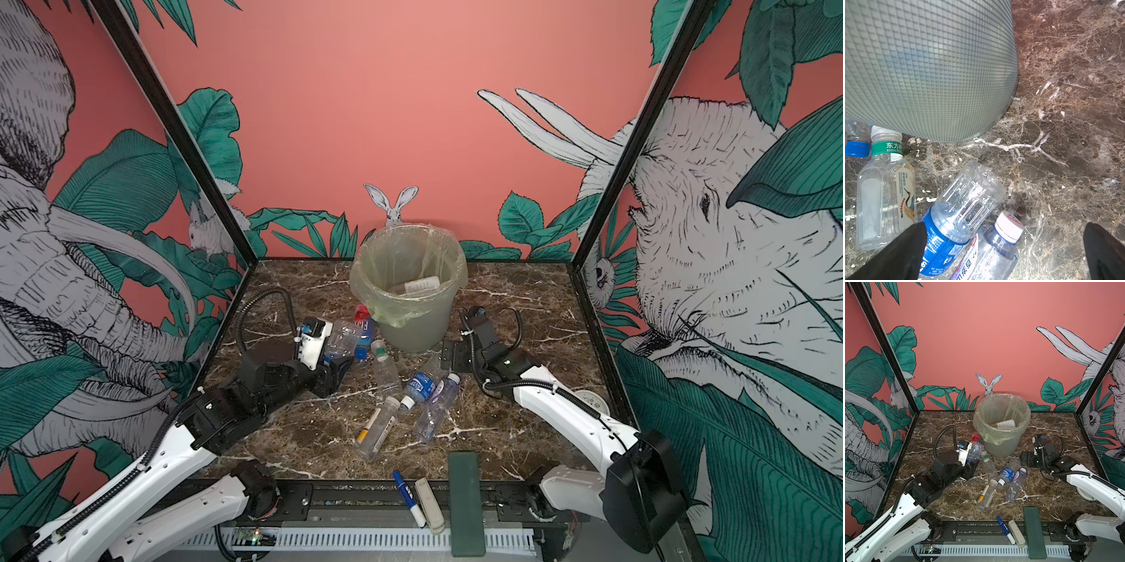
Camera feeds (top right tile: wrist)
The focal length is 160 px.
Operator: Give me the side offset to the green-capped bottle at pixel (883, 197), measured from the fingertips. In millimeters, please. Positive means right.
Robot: -153
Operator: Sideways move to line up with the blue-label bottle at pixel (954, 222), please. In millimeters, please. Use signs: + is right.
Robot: -52
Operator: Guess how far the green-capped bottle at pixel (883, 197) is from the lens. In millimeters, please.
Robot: 211
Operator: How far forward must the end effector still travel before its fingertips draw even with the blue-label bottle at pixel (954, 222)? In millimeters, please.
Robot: 60
